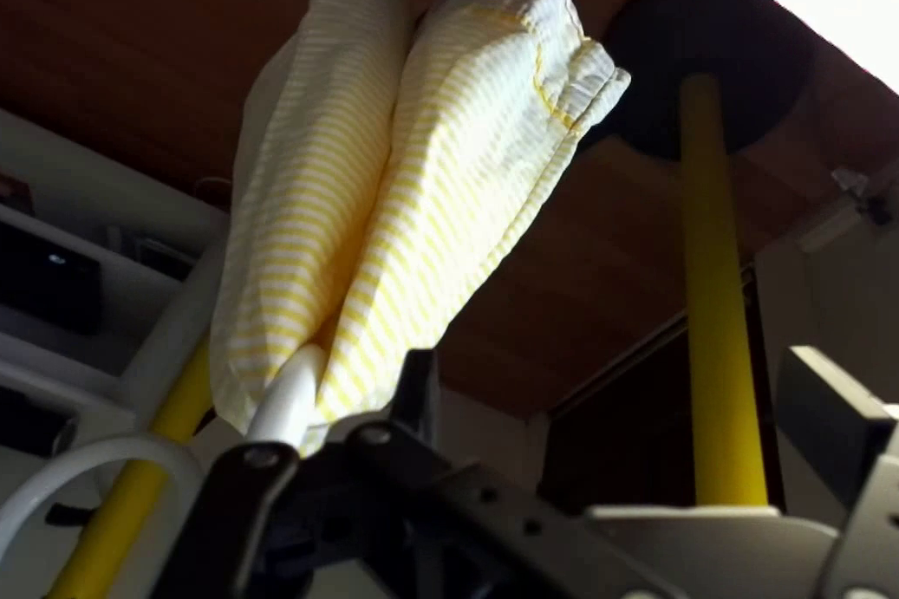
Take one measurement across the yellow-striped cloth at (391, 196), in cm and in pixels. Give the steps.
True size: about 14.4 cm
Edges: (270, 111), (493, 269)
Size in the image = sqrt((493 - 270)^2 + (269 - 111)^2) = 273 px
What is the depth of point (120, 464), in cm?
125.8
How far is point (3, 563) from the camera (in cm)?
123.9
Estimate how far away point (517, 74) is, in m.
0.352
